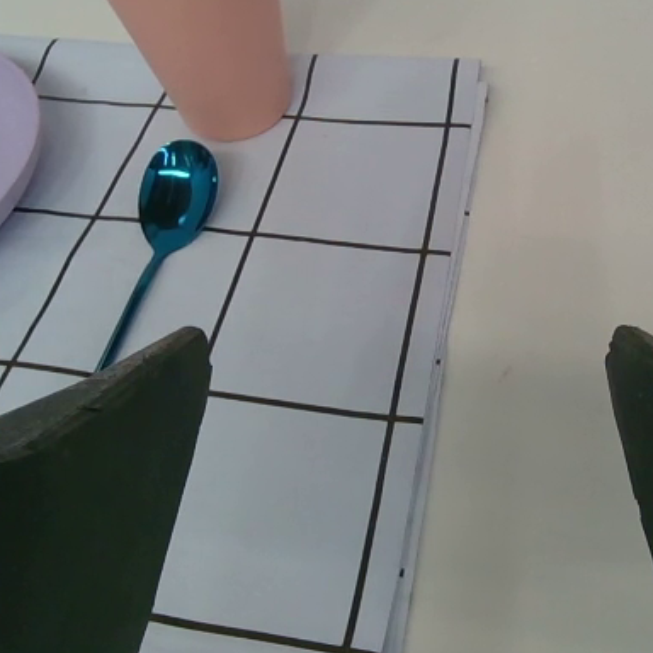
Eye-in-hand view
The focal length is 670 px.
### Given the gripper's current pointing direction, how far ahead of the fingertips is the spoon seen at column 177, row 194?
0.138 m

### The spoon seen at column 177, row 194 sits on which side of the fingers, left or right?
left

